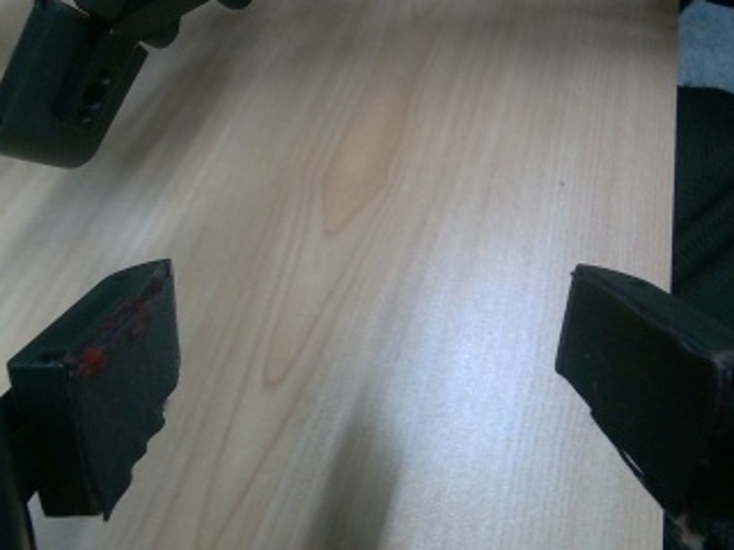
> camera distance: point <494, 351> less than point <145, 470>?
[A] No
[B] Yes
A
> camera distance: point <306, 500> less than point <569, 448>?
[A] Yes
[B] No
A
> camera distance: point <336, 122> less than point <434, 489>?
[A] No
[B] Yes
A
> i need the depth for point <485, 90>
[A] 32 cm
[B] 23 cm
B
